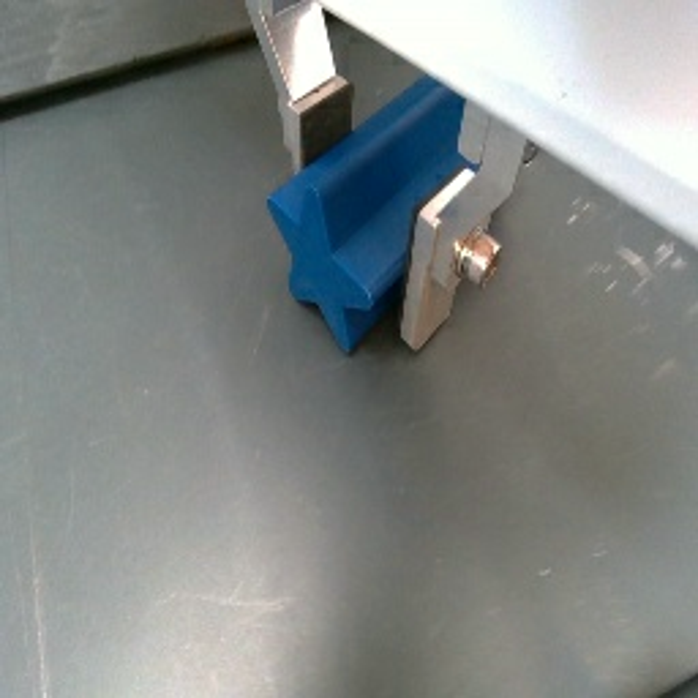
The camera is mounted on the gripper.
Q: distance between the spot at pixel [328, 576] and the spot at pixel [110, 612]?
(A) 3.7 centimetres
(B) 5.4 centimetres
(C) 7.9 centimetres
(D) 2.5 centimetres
B
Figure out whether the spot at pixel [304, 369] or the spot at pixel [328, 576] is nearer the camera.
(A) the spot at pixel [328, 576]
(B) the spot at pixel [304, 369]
A
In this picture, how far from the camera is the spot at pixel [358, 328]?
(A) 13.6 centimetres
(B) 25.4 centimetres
A
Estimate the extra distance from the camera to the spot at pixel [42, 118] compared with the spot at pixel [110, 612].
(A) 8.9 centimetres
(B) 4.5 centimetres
A
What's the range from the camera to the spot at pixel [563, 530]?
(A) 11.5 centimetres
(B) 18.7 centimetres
A
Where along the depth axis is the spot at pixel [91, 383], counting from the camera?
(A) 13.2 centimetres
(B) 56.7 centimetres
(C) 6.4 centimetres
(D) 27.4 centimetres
A
